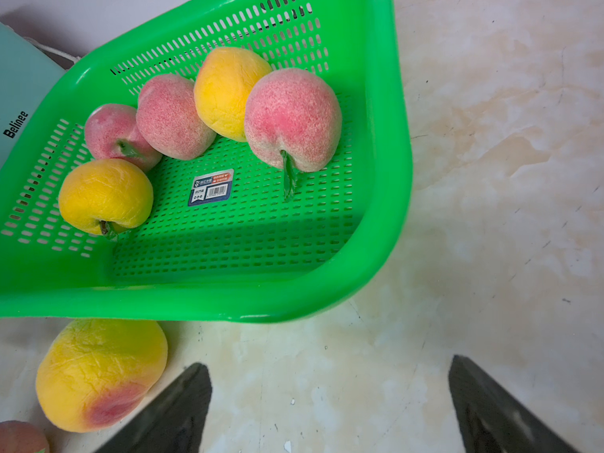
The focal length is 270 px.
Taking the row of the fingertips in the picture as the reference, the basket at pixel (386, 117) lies above it.
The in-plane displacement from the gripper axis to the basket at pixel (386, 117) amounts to 2.6 cm right and 7.3 cm up.
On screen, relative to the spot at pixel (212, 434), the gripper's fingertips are higher.
